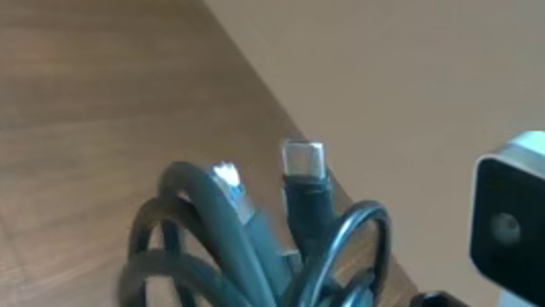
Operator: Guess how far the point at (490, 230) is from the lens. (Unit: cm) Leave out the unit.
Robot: 18.8
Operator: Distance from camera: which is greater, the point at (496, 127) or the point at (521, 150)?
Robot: point at (496, 127)
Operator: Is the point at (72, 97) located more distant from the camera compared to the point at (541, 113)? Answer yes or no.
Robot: no
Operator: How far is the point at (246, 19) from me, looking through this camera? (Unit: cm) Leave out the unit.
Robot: 94.5
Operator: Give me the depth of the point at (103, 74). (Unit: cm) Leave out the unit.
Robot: 70.9
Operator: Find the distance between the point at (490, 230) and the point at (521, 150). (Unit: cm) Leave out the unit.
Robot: 2.4
